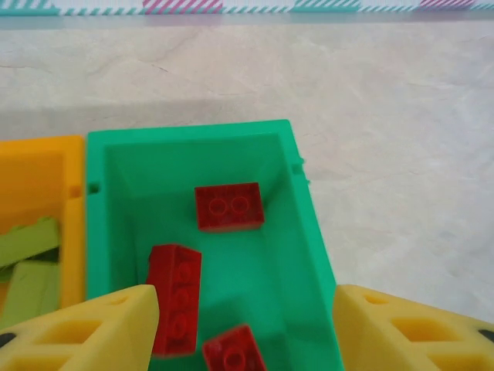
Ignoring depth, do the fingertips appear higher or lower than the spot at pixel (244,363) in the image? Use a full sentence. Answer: In the image, the fingertips appear higher than the spot at pixel (244,363).
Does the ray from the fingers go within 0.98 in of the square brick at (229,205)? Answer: no
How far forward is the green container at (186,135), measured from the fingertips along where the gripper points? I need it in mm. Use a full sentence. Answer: To be level with the green container at (186,135), the gripper must still advance 104 mm.
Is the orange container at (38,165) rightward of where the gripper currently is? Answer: no
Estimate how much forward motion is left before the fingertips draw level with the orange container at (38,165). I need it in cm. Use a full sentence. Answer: Counting only the direction the gripper points, the orange container at (38,165) is ahead of the jaw tips by 8.9 cm.
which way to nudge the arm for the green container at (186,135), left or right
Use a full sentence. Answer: Relative to my fingers, the green container at (186,135) is on my left.
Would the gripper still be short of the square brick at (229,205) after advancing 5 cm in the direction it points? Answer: yes
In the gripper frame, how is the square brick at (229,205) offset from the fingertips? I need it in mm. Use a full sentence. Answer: You'd move 10 mm to the left, 37 mm down and 124 mm forward.
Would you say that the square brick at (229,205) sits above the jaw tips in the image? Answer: Yes.
